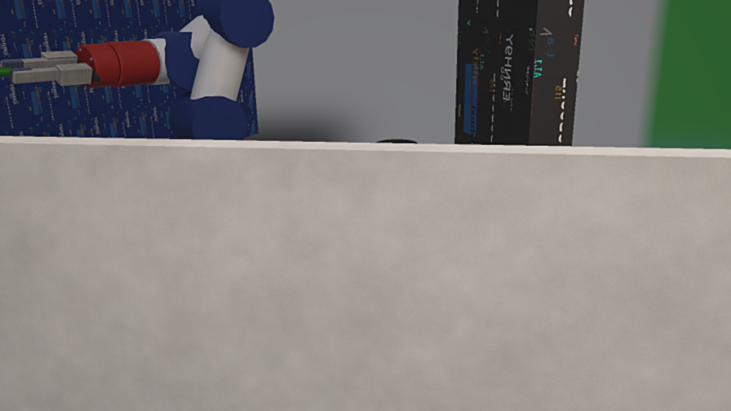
**Question:** what's the real distance the spot at pixel (179, 123) to the spot at pixel (469, 96)
In metres, please.
**Answer:** Roughly 0.529 m

**Question:** Work out how far the spot at pixel (179, 123) is from the camera's viewpoint. In metres, please.
**Answer:** Roughly 1.073 m

**Question:** If I'm looking through this camera, how far away is the spot at pixel (166, 69) (metres)?
**Answer:** Roughly 1.058 m

